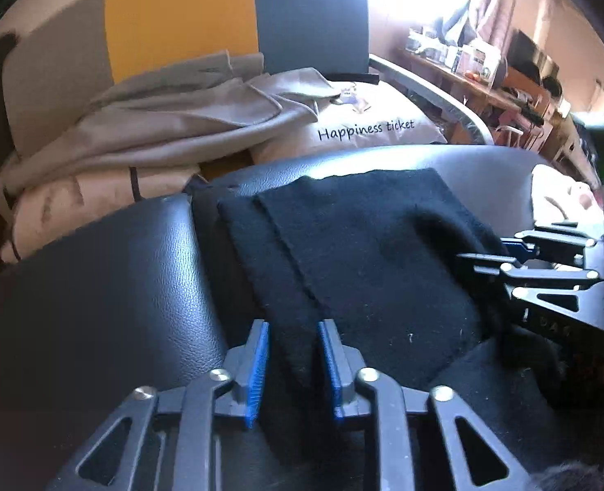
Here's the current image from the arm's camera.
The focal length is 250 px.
What distance separates the point at x=428, y=263 from the point at x=476, y=364, in centimeters? The distance is about 7.6cm.
Estimate the distance between the camera and the point at x=476, y=364. I need it in centimeters. 11.0cm from the camera.
What is the distance between the point at x=145, y=70 and the point at x=163, y=411, measured point to point, in centimeters? Just about 67.6cm.
If I'm looking through this camera, how far away is the point at x=163, y=411, in centimeters? Close to 5.7cm.
Determine whether the point at x=428, y=263 is located at a distance greater than 8cm from the camera. Yes.
I'd like the distance from the camera to the point at x=145, y=70. I need it in centimeters. Looks like 40.5cm.
does the camera sit more than 40cm from the point at x=410, y=136 Yes.
Is the point at x=117, y=85 in excess of 70cm from the lens? No.
